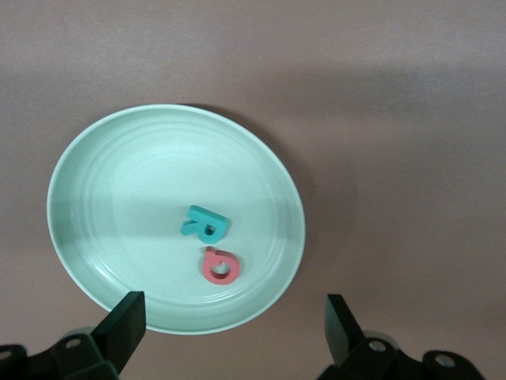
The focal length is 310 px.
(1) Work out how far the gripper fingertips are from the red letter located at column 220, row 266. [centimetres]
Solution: 11.0 centimetres
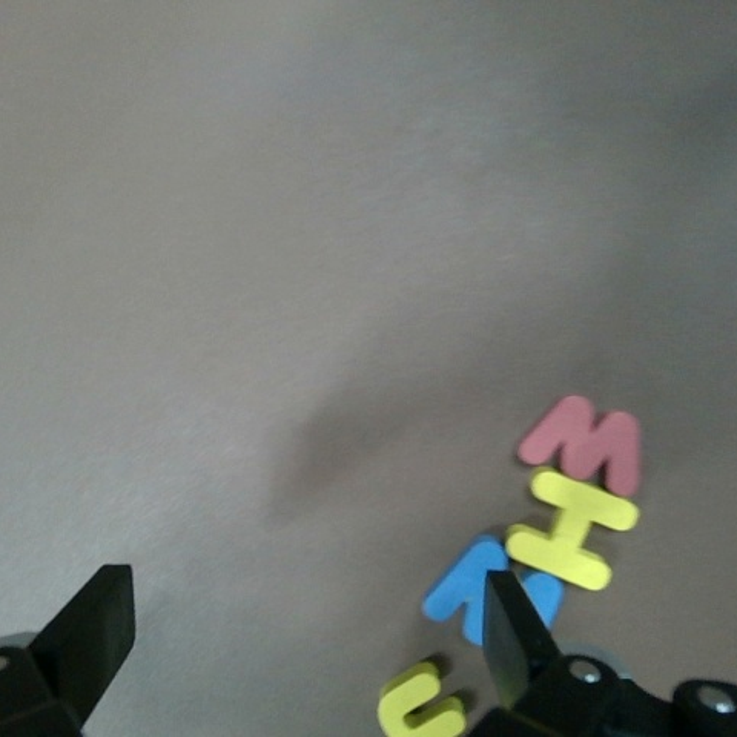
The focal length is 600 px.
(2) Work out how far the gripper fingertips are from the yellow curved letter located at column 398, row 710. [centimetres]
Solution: 5.9 centimetres
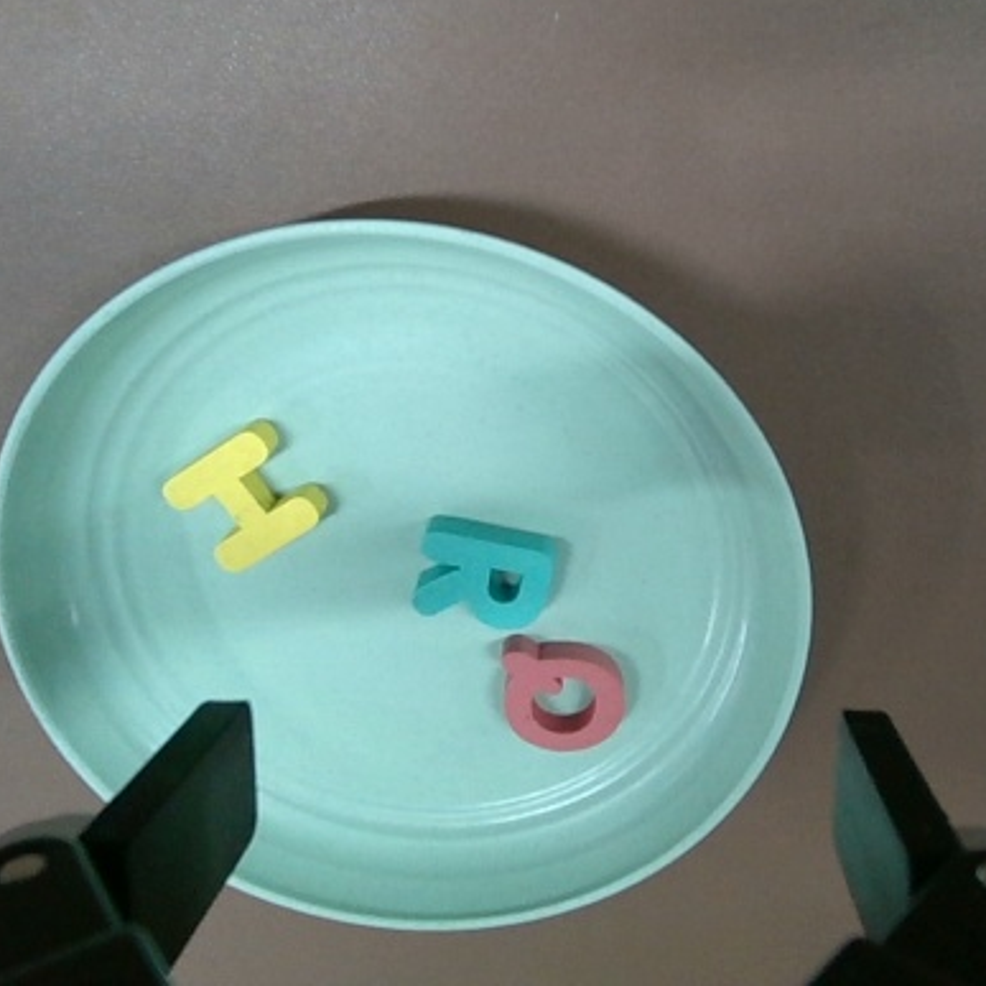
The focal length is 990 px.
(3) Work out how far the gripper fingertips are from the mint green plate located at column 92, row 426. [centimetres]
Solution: 14.7 centimetres
